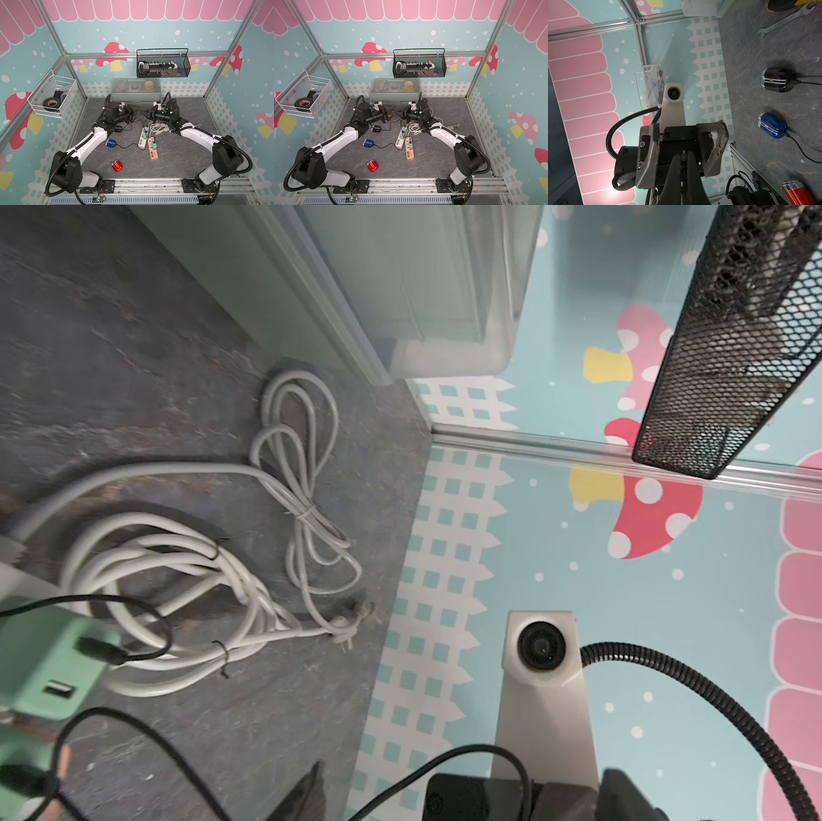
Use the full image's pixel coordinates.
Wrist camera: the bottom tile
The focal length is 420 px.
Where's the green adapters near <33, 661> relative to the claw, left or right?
Left
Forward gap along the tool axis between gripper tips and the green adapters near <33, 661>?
7.5cm
